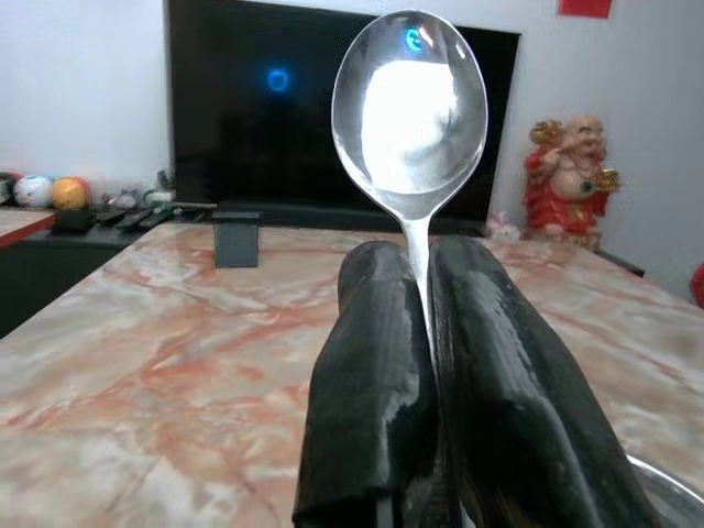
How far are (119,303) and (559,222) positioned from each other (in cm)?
139.8

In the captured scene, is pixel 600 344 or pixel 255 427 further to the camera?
pixel 600 344

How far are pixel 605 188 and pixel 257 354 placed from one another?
147.0 cm

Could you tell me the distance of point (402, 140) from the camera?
0.387 ft

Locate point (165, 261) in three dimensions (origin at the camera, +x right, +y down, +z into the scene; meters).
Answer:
(-0.284, 0.000, 0.679)

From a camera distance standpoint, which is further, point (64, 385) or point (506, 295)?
point (64, 385)

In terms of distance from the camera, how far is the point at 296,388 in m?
0.39

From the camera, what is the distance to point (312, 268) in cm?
68.6

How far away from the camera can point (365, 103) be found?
119 mm

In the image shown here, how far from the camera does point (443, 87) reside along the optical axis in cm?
11.7

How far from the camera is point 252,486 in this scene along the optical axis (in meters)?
0.29

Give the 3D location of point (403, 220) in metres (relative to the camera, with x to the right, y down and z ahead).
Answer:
(0.013, -0.010, 0.112)

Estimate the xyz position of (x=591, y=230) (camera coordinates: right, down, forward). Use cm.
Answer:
(83.0, -10.8, 153.6)

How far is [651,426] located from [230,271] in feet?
1.74

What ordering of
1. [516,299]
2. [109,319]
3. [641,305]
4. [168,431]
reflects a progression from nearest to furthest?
[516,299] → [168,431] → [109,319] → [641,305]

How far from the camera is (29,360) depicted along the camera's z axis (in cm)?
40.7

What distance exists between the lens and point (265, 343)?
46.3 cm

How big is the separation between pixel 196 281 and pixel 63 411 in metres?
0.28

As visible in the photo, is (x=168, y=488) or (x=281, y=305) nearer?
(x=168, y=488)

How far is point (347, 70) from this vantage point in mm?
120

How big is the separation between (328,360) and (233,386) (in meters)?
0.35

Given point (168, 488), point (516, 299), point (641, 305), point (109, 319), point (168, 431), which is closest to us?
point (516, 299)

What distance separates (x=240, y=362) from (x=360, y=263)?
36.4cm
